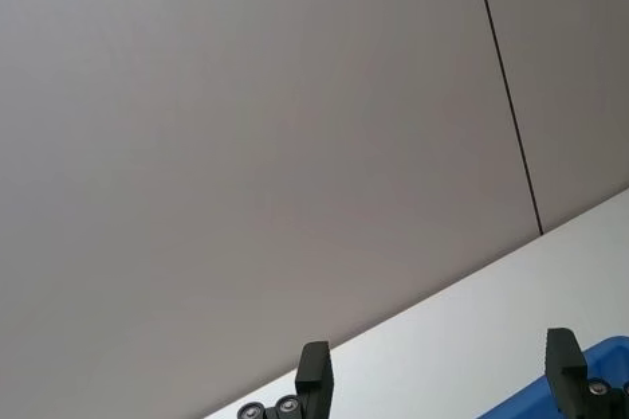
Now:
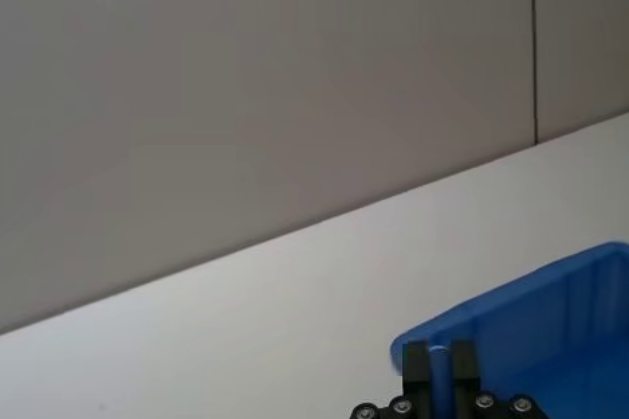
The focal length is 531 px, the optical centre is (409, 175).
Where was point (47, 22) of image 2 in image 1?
[59, 200]
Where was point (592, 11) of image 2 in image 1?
[570, 100]
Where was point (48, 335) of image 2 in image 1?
out of view
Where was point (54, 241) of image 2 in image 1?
[74, 406]
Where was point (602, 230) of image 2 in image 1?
[615, 318]
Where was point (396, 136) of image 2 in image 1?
[398, 250]
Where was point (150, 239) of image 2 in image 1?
[169, 390]
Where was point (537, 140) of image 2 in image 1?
[541, 229]
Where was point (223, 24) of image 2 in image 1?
[218, 175]
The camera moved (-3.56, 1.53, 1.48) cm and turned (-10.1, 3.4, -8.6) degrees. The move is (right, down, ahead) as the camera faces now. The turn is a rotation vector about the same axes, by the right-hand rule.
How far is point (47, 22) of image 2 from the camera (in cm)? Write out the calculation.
Match in image 1: (59, 200)
Lens distortion: small
Corrected for the turn = (59, 200) rotated by (10.1, -3.4, 8.6) degrees = (13, 47)
Shift in x = 13 - 47 = -34 px
Pixels from centre = 13 - 409 = -396 px
Depth = (focal length · move right - pixels from centre · move ahead) / shift = (531 · (-3.56) - (-396) · 1.48) / (-34) = (-1890.36 - (-586.08)) / (-34) = -1304.28 / (-34) = 38.4 cm
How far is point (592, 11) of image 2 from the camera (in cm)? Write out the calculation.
Match in image 1: (570, 100)
Lens distortion: small
Corrected for the turn = (570, 100) rotated by (10.1, -3.4, 8.6) degrees = (558, 27)
Shift in x = 558 - 592 = -34 px
Pixels from centre = 558 - 409 = 149 px
Depth = (focal length · move right - pixels from centre · move ahead) / shift = (531 · (-3.56) - 149 · 1.48) / (-34) = (-1890.36 - 220.52) / (-34) = -2110.88 / (-34) = 62.1 cm
